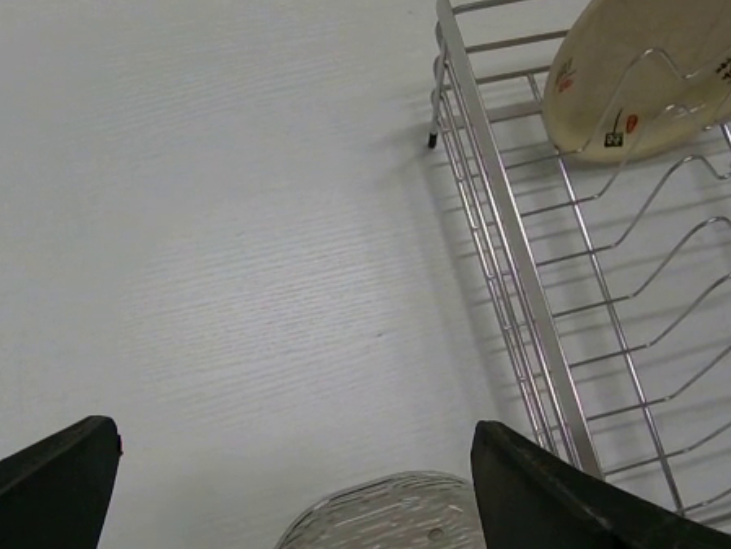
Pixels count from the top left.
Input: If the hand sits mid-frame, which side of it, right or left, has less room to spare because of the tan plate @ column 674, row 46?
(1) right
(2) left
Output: (1) right
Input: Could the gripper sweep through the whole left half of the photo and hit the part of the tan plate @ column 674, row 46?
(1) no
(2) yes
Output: (1) no
